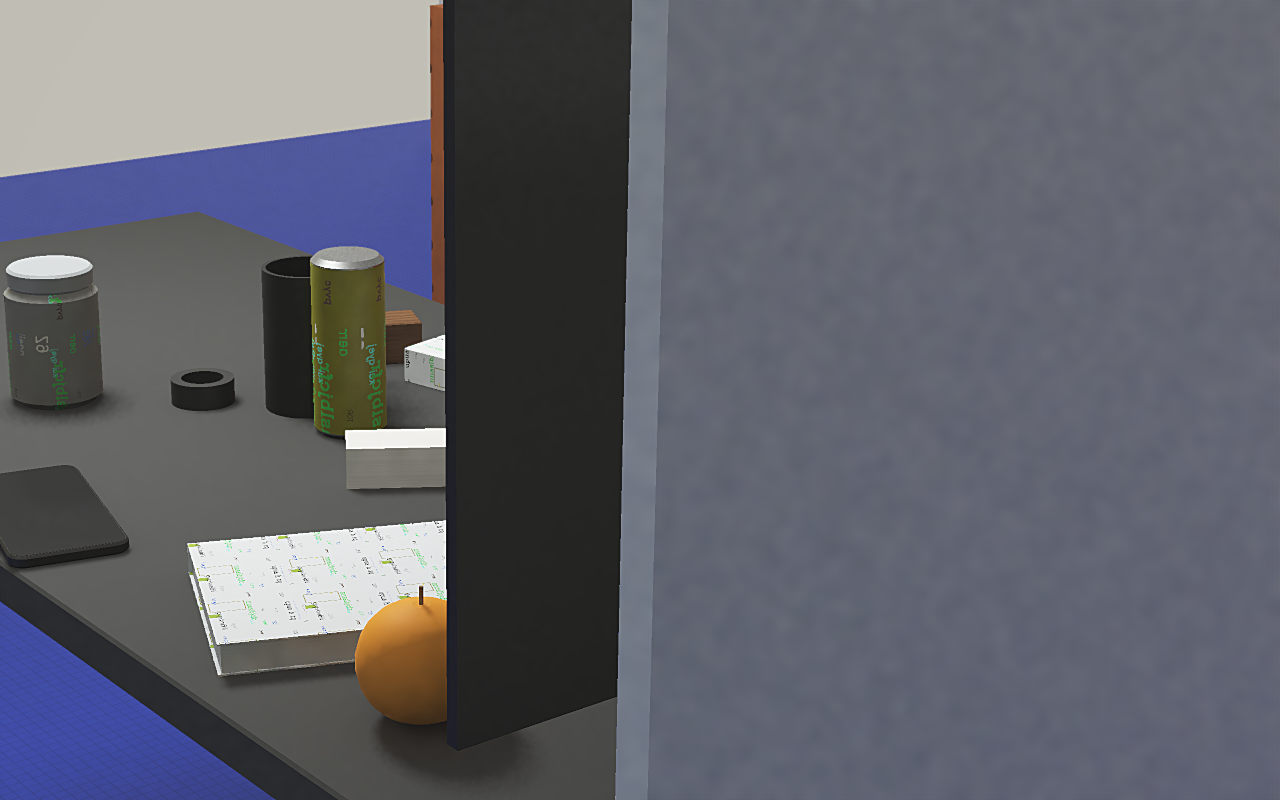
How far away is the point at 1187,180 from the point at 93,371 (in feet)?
3.039

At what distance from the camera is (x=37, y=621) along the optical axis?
135.1 cm

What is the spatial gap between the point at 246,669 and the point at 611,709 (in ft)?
0.684

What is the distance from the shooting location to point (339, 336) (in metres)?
1.580

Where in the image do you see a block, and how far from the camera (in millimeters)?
(395,458), 1512 millimeters

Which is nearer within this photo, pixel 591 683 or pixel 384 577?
pixel 591 683

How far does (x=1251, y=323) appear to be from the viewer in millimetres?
1093

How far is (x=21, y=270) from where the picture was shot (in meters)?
1.636

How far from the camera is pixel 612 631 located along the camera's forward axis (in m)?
1.031

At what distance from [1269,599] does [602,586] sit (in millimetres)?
385

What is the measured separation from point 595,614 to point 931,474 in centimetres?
17.4

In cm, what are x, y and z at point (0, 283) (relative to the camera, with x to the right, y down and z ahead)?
(-57.6, -10.5, 198.6)

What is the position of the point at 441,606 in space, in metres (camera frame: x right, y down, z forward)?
(-0.105, 0.110, 1.171)

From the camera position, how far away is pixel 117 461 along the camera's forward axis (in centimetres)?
155.6

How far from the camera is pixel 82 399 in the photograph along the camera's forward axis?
1.659m

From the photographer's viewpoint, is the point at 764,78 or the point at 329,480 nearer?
the point at 764,78

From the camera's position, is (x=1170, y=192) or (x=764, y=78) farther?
(x=1170, y=192)

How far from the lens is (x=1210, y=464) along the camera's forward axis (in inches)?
43.35
